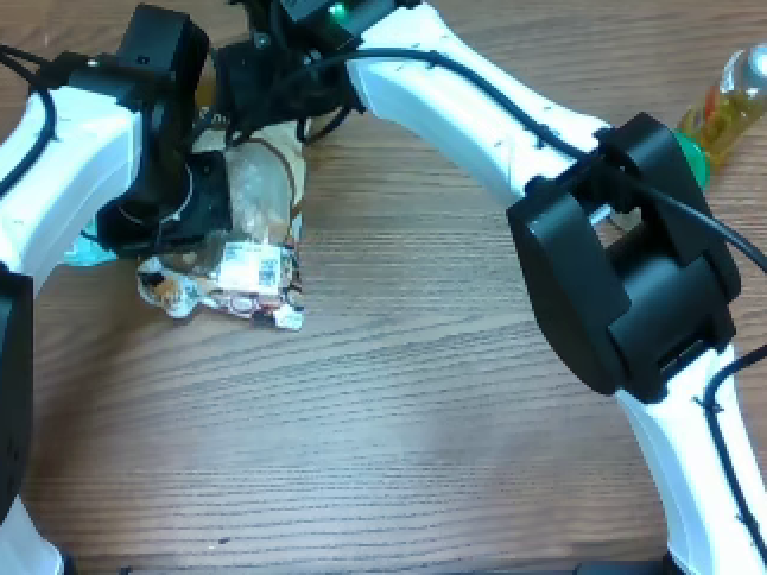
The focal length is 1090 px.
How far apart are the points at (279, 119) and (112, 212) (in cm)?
14.6
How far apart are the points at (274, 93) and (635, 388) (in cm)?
37.2
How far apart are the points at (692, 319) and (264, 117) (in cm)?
38.7
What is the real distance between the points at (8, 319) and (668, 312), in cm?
32.3
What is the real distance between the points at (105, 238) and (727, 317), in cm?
44.4
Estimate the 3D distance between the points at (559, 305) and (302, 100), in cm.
32.4
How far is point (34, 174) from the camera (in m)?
0.542
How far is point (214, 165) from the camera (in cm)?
82.0
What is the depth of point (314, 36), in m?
0.685
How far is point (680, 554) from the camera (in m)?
0.685
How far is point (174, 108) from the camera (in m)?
0.668
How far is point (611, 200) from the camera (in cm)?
57.7
